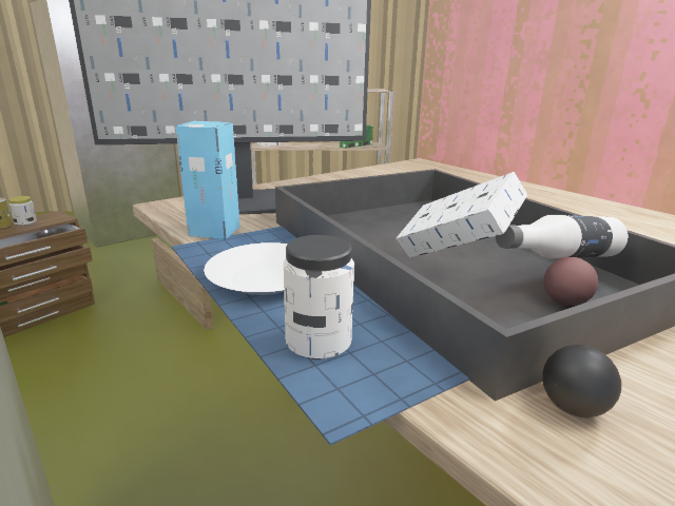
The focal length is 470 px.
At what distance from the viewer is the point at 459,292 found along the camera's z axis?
2.204 ft

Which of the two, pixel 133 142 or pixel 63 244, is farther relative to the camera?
pixel 63 244

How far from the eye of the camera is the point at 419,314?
0.55m

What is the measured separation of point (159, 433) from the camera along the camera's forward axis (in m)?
1.53

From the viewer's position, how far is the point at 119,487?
133.9 centimetres

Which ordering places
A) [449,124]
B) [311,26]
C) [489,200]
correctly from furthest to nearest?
1. [449,124]
2. [311,26]
3. [489,200]

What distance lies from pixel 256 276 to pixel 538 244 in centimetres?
39.7

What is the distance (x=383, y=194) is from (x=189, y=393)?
1.14m

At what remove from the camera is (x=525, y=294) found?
0.67 meters

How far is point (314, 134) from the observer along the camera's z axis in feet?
3.40

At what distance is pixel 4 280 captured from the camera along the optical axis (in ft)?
6.13

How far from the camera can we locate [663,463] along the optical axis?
39.5cm

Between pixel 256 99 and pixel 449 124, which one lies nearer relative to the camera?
pixel 256 99

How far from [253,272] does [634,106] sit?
0.94 m

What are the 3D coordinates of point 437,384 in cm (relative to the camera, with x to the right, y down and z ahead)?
(10.3, 13.6, 48.3)

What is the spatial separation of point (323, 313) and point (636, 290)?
35.7cm

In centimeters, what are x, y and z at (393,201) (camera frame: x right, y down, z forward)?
(12.8, -11.6, 106.0)
